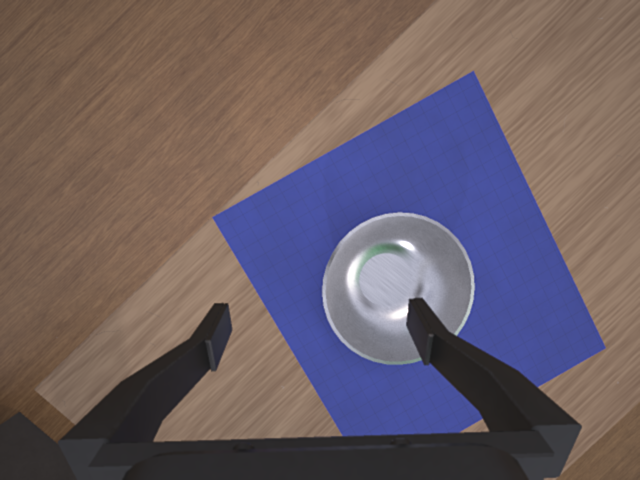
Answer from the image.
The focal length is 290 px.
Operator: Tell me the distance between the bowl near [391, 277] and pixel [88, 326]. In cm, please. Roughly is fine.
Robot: 125 cm
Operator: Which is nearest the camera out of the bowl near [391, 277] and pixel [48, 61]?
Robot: The bowl near [391, 277]
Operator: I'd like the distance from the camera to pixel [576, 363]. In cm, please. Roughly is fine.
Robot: 33 cm
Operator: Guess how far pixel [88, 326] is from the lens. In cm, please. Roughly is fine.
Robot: 108 cm
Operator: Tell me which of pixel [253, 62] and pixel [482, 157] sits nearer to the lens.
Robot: Pixel [482, 157]
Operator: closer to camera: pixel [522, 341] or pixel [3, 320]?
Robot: Pixel [522, 341]
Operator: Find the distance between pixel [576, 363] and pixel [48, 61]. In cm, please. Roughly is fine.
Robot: 160 cm
